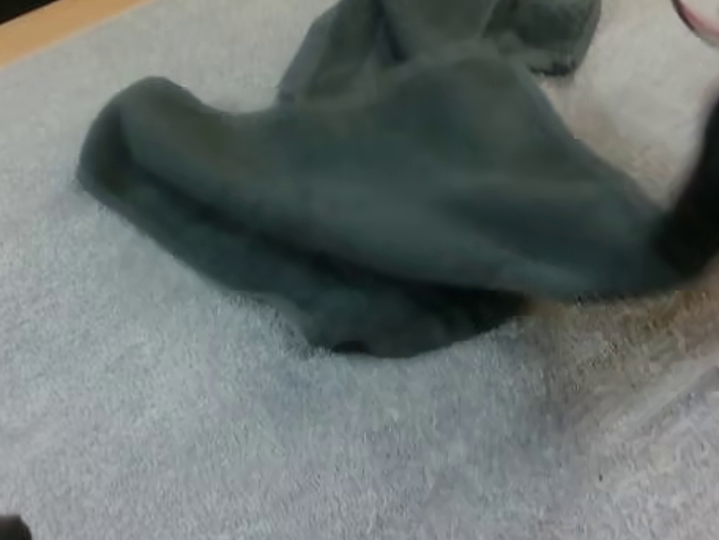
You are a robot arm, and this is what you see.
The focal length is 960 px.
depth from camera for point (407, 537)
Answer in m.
About 0.408 metres.
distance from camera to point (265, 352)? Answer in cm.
About 47.1 centimetres.
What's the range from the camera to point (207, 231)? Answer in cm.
About 49.8 centimetres.
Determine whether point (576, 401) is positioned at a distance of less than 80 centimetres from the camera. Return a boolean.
True
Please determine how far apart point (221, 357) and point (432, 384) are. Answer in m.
About 0.104 metres.
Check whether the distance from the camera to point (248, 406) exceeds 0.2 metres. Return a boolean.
True
